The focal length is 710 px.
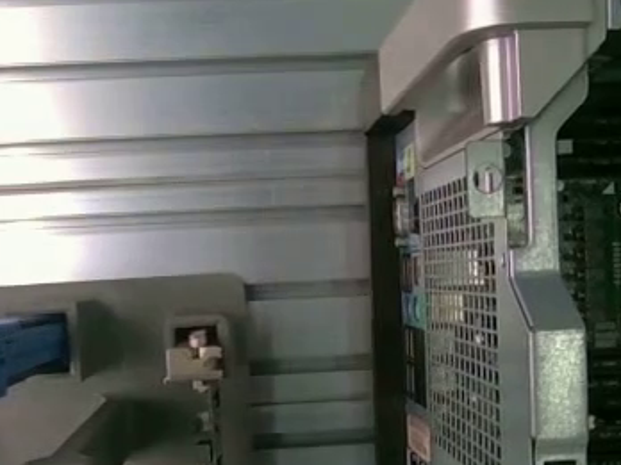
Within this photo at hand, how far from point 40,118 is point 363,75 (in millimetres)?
169

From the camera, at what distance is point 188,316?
32.5 centimetres

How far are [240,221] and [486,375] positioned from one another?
6.61 inches

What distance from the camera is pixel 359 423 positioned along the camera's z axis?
37.1cm

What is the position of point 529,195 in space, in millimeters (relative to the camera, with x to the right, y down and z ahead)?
(68, -11, 228)

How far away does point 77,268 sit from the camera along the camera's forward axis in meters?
0.361

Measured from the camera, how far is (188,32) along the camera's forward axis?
1.230 ft

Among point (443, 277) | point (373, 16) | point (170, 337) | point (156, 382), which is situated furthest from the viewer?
point (373, 16)

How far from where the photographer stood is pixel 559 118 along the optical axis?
0.231 metres

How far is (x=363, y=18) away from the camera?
0.384 metres

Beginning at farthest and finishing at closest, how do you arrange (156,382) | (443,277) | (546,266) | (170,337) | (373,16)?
(373,16), (156,382), (170,337), (443,277), (546,266)

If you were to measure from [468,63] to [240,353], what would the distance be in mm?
192

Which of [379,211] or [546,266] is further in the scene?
[379,211]

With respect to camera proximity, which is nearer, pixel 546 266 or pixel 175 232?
pixel 546 266

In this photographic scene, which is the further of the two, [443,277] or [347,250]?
[347,250]

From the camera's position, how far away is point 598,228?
0.370m

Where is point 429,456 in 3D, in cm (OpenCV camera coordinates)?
(5.4, 10.2, 31.6)

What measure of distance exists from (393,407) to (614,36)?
0.668 feet

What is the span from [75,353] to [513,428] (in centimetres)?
19.5

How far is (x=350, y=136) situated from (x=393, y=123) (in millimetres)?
41

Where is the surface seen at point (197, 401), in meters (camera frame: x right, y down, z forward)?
(-0.059, 0.088, 0.358)

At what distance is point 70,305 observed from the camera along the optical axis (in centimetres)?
31.6

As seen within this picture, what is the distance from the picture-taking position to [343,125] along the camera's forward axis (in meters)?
0.380
